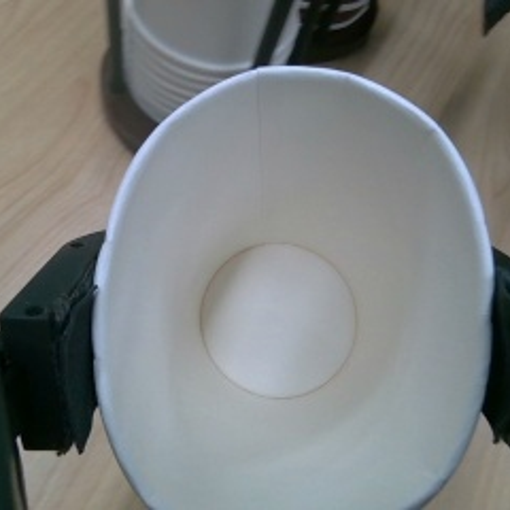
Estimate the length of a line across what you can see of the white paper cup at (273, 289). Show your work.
Physical size ≈ 6.8 cm
Edges: (98, 289), (489, 289)
Size in the image = 489 - 98 = 391 px
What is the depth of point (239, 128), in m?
0.093
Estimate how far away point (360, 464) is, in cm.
8.2
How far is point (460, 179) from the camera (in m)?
0.079
